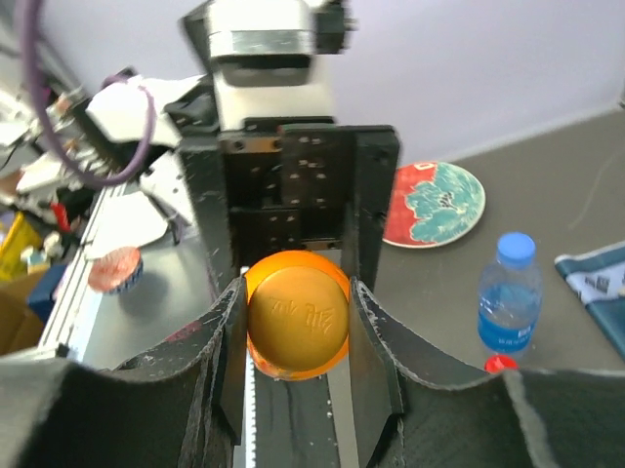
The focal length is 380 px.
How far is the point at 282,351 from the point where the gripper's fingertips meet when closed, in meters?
0.026

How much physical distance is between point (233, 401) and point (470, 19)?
0.758 metres

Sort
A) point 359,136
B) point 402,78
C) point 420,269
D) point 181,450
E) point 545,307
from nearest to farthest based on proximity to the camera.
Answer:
point 181,450 → point 359,136 → point 545,307 → point 420,269 → point 402,78

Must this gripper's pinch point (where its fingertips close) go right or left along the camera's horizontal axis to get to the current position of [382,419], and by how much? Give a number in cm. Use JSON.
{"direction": "right", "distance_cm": 1.7}

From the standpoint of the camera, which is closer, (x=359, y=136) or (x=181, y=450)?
(x=181, y=450)

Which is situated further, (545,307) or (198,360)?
(545,307)

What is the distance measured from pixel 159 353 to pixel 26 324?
196.4cm

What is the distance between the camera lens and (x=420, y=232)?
0.673m

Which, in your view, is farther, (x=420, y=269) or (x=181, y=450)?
(x=420, y=269)

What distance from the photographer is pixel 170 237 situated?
887mm

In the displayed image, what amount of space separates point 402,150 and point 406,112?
0.293 ft

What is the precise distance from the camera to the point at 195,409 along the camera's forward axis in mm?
61

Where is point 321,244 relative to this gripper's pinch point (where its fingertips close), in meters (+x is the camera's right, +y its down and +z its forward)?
(0.010, -0.016, 0.101)

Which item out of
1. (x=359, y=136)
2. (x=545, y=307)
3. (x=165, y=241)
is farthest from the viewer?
(x=165, y=241)

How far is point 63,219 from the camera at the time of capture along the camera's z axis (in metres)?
0.890

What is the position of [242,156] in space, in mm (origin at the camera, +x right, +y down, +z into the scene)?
(-37, -43, 205)

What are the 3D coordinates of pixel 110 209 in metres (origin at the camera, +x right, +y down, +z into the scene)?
(-0.544, -0.076, 1.026)

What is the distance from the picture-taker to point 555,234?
605 millimetres

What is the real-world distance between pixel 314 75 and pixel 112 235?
0.905 meters

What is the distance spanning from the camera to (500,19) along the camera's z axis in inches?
25.95

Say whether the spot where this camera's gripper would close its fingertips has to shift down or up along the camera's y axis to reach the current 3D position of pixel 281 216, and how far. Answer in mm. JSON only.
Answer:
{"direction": "up", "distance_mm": 32}

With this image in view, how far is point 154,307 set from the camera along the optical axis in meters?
0.759

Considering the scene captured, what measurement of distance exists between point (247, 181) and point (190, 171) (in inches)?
1.48

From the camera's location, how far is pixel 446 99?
755 mm

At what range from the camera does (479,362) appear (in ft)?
1.691

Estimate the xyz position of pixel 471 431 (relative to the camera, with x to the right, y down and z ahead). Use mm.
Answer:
(18, 22, 44)

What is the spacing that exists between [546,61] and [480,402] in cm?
88.0
